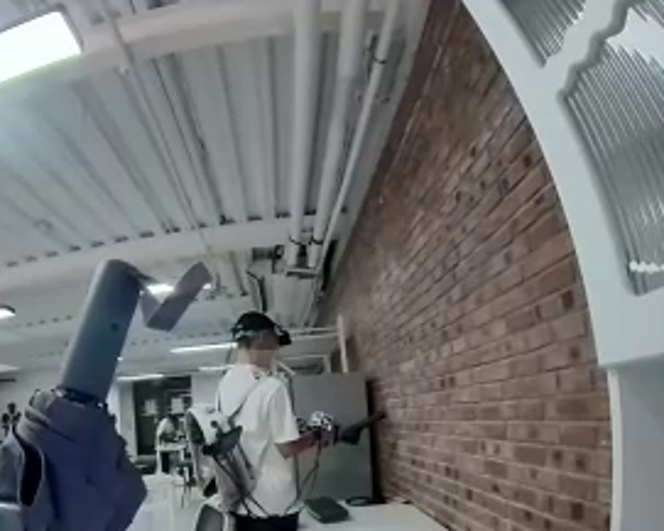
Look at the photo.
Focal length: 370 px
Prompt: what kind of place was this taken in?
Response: an indoor workspace or lab

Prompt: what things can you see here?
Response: a person in a white t-shirt with gear on their back, a brick wall, ceiling pipes, lights, a white table and a dark bluish arm-like object.

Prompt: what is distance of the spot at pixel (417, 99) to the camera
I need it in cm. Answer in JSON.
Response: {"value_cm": 161}

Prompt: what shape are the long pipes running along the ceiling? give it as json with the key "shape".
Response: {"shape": "cylindrical"}

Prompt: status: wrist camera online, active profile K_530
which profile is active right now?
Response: K_530

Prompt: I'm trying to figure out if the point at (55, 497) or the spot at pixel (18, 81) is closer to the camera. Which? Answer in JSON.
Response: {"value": "point at (55, 497)"}

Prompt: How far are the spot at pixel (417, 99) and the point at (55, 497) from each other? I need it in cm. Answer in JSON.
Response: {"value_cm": 176}

